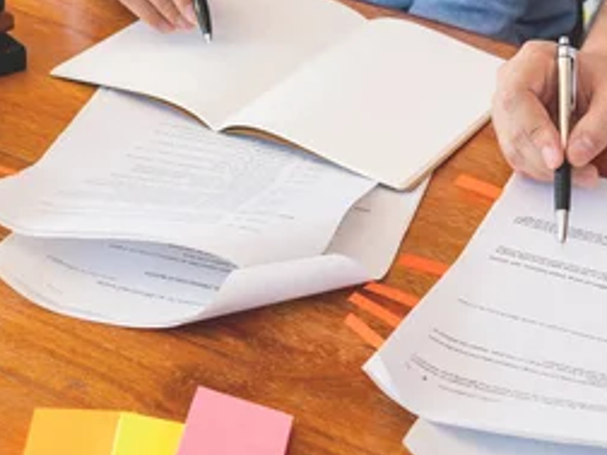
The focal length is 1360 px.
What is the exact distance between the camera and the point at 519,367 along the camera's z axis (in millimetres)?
866

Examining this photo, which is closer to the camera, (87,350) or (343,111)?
(87,350)

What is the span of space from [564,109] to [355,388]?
0.33 meters

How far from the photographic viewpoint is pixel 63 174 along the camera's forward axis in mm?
1055

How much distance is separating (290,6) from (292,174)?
30 cm

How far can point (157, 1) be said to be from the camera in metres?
1.24

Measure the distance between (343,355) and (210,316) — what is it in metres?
0.09

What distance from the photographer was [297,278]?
926mm

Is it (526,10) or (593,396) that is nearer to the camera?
(593,396)

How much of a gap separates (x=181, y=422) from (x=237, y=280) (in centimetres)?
11

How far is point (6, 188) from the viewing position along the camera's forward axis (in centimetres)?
103

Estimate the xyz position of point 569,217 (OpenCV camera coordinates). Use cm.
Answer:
(20, -1, 101)

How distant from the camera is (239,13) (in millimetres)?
1286

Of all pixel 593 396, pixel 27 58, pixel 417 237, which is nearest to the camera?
pixel 593 396

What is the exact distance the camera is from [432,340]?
2.92 feet

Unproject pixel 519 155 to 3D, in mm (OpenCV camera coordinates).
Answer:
(170, -57, 1060)

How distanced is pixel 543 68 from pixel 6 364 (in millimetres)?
497

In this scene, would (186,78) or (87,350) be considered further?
(186,78)

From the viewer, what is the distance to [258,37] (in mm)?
1247

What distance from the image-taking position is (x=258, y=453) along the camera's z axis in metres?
0.81

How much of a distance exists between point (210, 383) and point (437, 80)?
43 cm

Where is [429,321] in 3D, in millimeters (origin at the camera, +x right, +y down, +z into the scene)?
(85, 63, 907)

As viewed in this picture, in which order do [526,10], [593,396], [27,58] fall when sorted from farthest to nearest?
[526,10]
[27,58]
[593,396]
